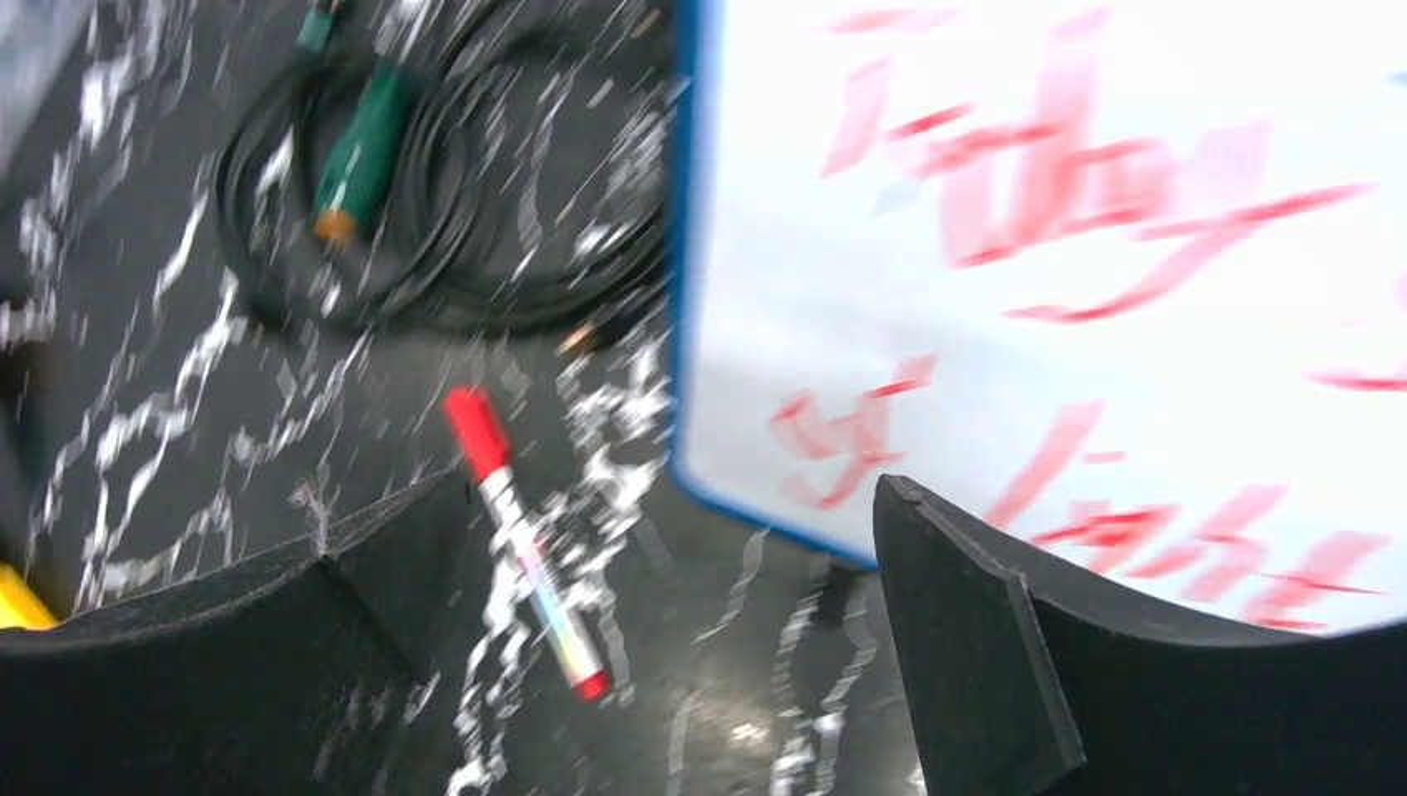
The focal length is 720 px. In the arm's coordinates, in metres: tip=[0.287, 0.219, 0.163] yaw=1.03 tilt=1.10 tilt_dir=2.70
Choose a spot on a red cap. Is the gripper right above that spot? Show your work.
Red cap: pixel (472, 413)
Where the gripper would land: (749, 526)
Error right in the picture ≈ -0.122 m
Error up in the picture ≈ 0.050 m
Picture right, in the arm's axes = (cos(yaw), sin(yaw)) = (cos(1.03), sin(1.03)) = (0.515, 0.857)
Picture up, in the arm's axes = (-sin(yaw), cos(yaw)) = (-0.857, 0.515)
Move = error right × picture right + error up × picture up = -0.122 × (0.515, 0.857) + 0.050 × (-0.857, 0.515) = (-0.106, -0.079) m
New position = tip + move = (0.287, 0.219) + (-0.106, -0.079) = (0.181, 0.140) m
Distance to move = √((-0.106)² + (-0.079)²) = 0.132 m
Lined up (within 0.02 m)? 0.132 ≥ 0.02, so no
